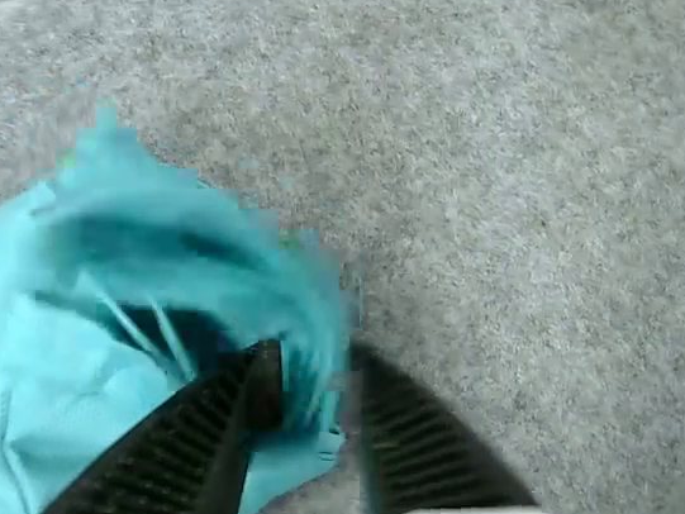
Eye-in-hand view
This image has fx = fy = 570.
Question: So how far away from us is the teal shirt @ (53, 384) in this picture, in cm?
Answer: About 15.4 centimetres.

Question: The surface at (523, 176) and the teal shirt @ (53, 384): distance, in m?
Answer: It's about 0.184 metres.

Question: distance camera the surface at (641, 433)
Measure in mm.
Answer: It's about 218 millimetres away.

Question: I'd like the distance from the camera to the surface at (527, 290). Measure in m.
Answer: Estimated at 0.224 metres.

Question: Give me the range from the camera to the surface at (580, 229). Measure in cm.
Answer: About 23.4 centimetres.

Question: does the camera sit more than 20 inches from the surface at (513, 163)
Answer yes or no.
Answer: No.

